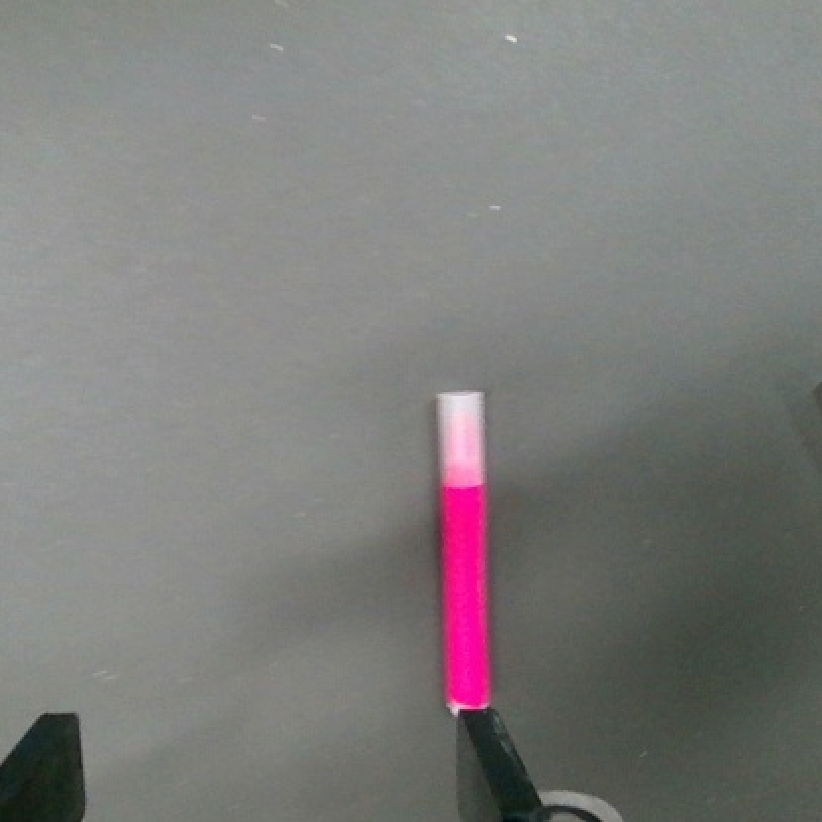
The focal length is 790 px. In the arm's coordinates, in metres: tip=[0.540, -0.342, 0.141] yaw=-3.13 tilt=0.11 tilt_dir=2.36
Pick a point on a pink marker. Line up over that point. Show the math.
Pink marker: pixel (461, 413)
Spot straight below the gripper: (265, 573)
Gap right in the picture ~ 0.077 m
Gap up in the picture ~ 0.062 m
Picture right, in the arm's axes = (cos(yaw), sin(yaw)) = (cos(-3.13), sin(-3.13)) = (-1.000, -0.012)
Picture up, in the arm's axes = (-sin(yaw), cos(yaw)) = (0.012, -1.000)
Move = gap right * picture right + gap up * picture up = 0.077 * (-1.000, -0.012) + 0.062 * (0.012, -1.000) = (-0.076, -0.063) m
Goal = tip + move = (0.540, -0.342) + (-0.076, -0.063) = (0.464, -0.405) m
Length of the move = sqrt((-0.076)**2 + (-0.063)**2) = 0.099 m
Already lined up (within 0.02 m)? 0.099 >= 0.02, so no
